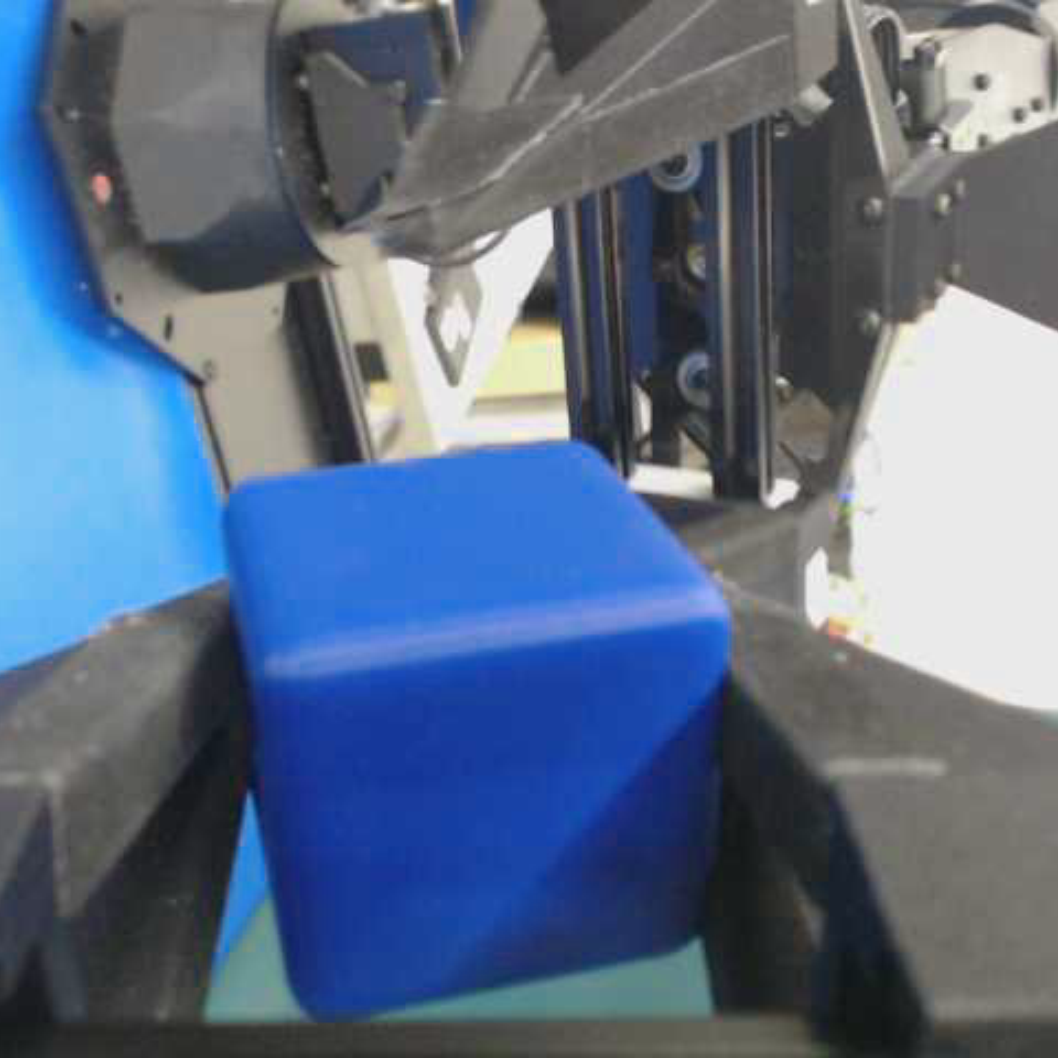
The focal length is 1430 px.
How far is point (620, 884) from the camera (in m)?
0.12
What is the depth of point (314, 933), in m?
0.12
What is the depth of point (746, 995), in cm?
11.6
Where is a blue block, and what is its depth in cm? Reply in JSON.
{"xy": [483, 644], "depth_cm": 10.5}
